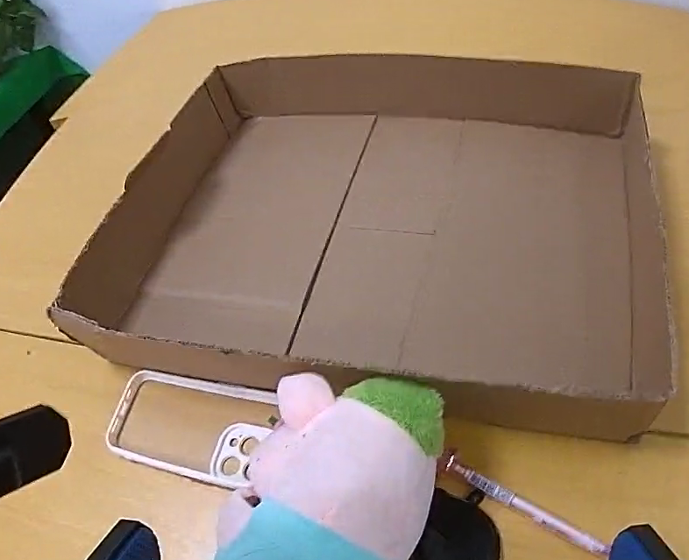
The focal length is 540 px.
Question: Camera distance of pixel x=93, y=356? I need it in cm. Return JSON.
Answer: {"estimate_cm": 43.5}

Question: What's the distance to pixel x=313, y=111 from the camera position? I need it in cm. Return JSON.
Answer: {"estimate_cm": 58.3}

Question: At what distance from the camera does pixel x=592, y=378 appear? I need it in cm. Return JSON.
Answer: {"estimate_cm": 33.3}

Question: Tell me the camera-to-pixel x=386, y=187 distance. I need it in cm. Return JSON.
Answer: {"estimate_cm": 48.5}

